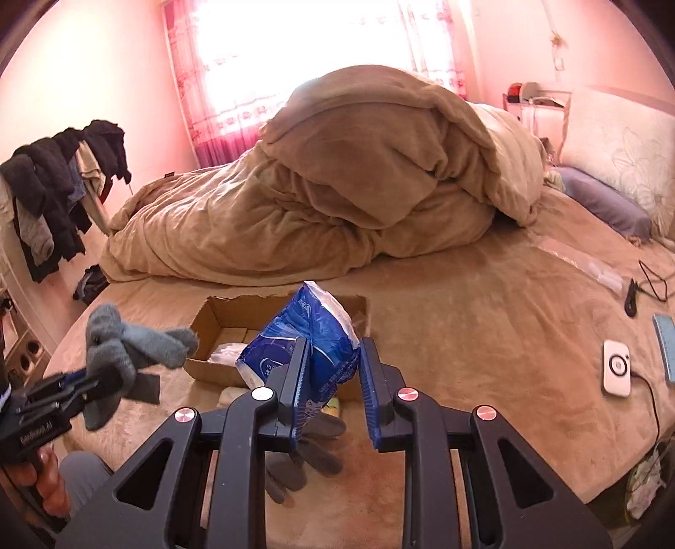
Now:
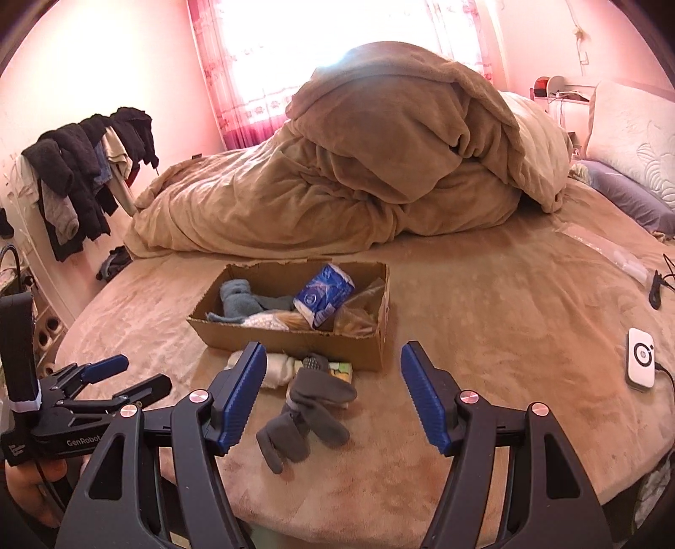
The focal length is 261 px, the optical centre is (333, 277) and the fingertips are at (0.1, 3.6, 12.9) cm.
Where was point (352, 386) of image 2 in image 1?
[340, 420]
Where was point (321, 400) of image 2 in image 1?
[312, 435]
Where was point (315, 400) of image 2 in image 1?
[306, 437]
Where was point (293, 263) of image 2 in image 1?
[275, 296]
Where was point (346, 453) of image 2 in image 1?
[340, 480]
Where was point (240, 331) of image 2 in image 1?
[228, 369]
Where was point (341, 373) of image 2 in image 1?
[329, 408]
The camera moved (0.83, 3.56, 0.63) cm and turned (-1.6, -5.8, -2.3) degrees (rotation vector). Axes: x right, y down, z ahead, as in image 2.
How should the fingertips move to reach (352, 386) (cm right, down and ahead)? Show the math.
In image 1: (340, 420)
Lens distortion: too large to triangulate
Estimated depth ≈ 22.8 cm
Right of the camera ≈ 1.7 cm
Down from the camera ≈ 10.2 cm
Offset = (right, down, depth) − fingertips = (1.7, 10.2, 22.8) − (0.1, 3.6, 12.9) = (1.6, 6.6, 9.9) cm
Between the fingers? no
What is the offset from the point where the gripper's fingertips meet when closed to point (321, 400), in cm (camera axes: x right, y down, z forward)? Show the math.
In image 1: (312, 435)
Lens distortion: too large to triangulate
Estimated depth ≈ 22.0 cm
Right of the camera ≈ -1.1 cm
Down from the camera ≈ 11.2 cm
Offset = (right, down, depth) − fingertips = (-1.1, 11.2, 22.0) − (0.1, 3.6, 12.9) = (-1.2, 7.6, 9.1) cm
Between the fingers? no
